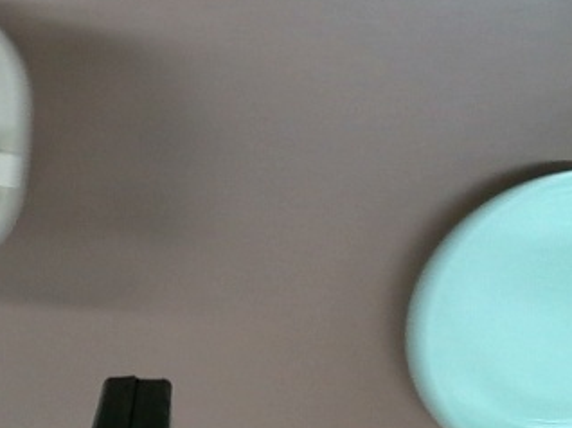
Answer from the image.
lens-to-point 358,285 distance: 449 mm
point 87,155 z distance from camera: 408 mm
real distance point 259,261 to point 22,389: 183 mm
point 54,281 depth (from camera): 432 mm
